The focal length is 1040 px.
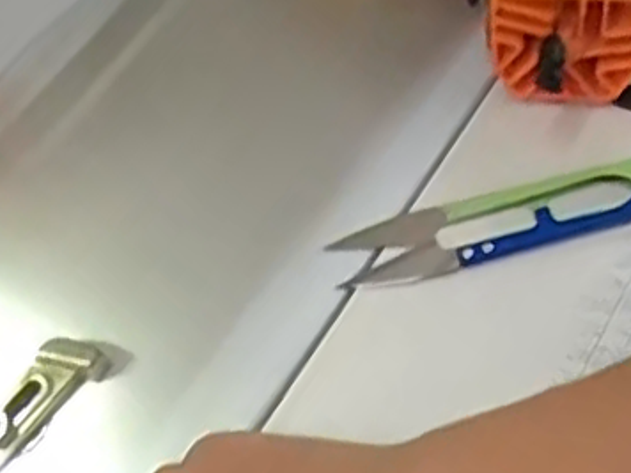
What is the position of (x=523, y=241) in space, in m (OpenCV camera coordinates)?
(0.074, 0.002, 0.362)

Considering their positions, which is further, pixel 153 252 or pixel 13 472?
pixel 153 252

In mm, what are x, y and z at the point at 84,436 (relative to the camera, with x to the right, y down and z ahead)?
(-75, 66, 353)

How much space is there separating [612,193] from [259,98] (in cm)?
14.7

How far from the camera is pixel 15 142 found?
0.418m

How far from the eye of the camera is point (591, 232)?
1.188ft

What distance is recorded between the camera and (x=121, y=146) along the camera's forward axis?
41.6 centimetres

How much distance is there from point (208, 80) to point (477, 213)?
0.414 feet

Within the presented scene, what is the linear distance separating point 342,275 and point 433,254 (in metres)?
0.033

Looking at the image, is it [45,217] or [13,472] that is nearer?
[13,472]

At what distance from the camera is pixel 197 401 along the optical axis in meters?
0.356

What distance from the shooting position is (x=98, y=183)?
16.14 inches

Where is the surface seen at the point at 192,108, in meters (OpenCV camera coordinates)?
(-0.048, -0.050, 0.423)

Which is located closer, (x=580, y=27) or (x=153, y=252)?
(x=580, y=27)

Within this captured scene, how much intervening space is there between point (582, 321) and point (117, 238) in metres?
0.173

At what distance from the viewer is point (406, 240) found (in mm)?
372

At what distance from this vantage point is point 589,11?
1.148 feet

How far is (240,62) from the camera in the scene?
1.392 ft

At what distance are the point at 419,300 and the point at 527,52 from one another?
4.02 inches

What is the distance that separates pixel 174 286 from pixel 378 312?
7.9 centimetres

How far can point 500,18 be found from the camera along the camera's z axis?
1.185ft
